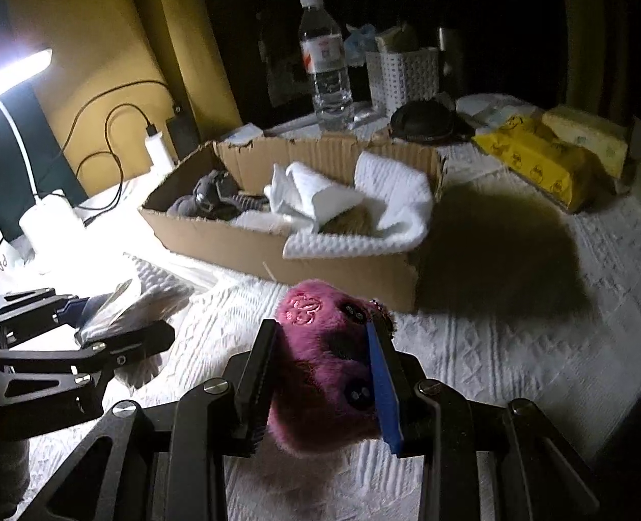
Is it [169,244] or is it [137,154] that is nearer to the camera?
[169,244]

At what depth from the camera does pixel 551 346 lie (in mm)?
168

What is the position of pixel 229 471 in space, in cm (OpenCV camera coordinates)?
(-5.4, 12.7, 15.1)

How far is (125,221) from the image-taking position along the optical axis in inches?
14.80

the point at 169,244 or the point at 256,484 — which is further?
the point at 169,244

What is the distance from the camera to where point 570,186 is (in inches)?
9.03

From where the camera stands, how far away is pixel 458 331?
196 mm

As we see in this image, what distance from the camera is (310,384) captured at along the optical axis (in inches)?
3.88

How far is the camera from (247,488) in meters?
0.14

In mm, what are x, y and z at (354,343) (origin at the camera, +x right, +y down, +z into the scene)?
(13, 31, 114)

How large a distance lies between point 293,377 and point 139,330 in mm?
96

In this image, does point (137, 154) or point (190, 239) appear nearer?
point (190, 239)

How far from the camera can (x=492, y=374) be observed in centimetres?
16.8

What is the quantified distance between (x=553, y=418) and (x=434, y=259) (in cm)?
15.6

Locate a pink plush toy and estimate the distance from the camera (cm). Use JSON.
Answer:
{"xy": [322, 371], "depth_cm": 10.1}

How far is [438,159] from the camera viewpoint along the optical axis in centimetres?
22.7

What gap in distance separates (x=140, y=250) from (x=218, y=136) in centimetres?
25.4

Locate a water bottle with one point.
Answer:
[327, 65]

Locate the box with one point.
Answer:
(342, 264)

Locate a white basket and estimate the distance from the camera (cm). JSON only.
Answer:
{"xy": [403, 75], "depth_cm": 40.7}

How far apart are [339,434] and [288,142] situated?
268 millimetres
